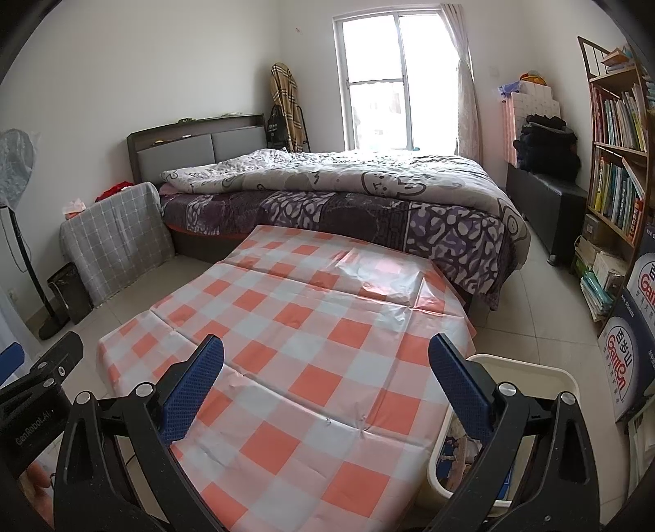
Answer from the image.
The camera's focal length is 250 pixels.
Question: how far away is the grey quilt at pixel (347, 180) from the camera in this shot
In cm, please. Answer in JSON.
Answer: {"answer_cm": 79.3}

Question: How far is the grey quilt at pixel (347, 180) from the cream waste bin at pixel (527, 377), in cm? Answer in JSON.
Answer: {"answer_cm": 73.4}

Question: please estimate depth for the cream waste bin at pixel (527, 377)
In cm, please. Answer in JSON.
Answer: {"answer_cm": 27.2}

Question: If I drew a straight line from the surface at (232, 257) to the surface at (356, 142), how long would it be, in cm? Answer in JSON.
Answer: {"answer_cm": 250.6}

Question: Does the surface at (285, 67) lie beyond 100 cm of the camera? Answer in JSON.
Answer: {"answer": true}

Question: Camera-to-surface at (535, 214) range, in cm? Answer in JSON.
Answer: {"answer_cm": 114.6}

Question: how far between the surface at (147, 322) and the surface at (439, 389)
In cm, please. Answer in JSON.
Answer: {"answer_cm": 57.4}

